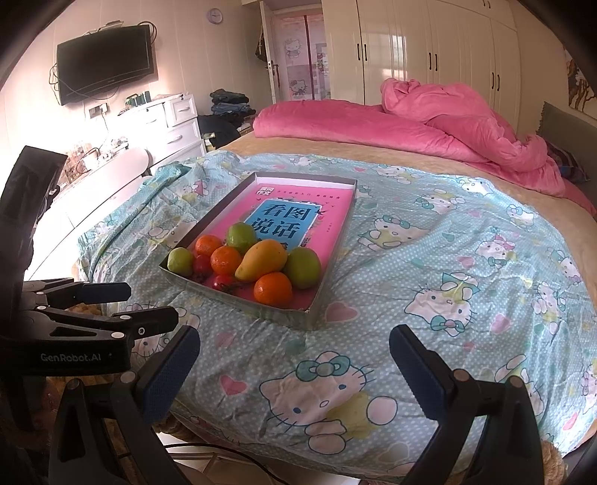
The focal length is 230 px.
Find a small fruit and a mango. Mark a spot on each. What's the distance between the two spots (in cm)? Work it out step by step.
Small fruit: at (272, 290), depth ≈ 23.4 cm
Mango: at (268, 256), depth ≈ 24.5 cm
Gap in the image plane ≈ 3.5 cm
Depth gap = 24.5 − 23.4 = 1.1 cm
Straight-line distance = √(gap in the image plane² + depth gap²) = √(3.5² + 1.1²) = 3.7 cm
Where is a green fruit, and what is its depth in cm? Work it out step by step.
Pixel: (303, 265)
Edge pixels: (296, 287), (310, 249)
Apparent size = √((310 − 296)² + (287 − 249)²) = 40 px
Physical size ≈ 4.8 cm
Depth = focal length × physical size / apparent size = 230 × 4.8 / 40 = 27.6 cm
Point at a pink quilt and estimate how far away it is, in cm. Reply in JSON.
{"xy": [448, 122], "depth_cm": 60.5}
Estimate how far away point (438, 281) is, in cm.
27.3
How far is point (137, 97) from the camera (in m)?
0.944
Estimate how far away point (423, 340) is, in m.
0.217
